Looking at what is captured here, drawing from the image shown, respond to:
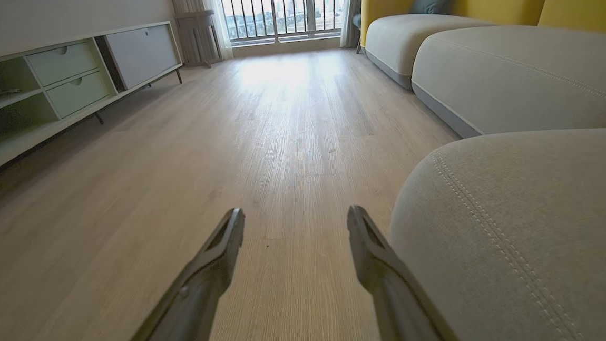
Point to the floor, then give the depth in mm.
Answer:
(273, 141), 1175 mm

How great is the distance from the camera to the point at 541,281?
0.607ft

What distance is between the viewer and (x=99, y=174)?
3.478ft

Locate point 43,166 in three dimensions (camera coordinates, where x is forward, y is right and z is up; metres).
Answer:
(1.168, -1.245, 0.021)

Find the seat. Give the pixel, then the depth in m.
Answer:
(526, 220), 0.221 m

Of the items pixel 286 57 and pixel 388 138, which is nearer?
pixel 388 138

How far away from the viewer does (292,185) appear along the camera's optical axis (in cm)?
87.9

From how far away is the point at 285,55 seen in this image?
2928 millimetres

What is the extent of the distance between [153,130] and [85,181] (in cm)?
47.3

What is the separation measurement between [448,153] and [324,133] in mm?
879

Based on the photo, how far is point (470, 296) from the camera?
0.233 meters

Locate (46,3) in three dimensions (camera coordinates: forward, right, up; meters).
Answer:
(1.365, -1.468, 0.961)

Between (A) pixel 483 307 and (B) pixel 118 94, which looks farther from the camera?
(B) pixel 118 94

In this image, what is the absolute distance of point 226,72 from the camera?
8.205ft

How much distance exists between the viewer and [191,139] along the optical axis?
4.182ft

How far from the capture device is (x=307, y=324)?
495 mm

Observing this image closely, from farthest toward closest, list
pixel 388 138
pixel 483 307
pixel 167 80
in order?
pixel 167 80 > pixel 388 138 > pixel 483 307

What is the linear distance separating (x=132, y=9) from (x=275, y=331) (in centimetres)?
269.0

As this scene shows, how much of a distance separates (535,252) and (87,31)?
238.9 centimetres
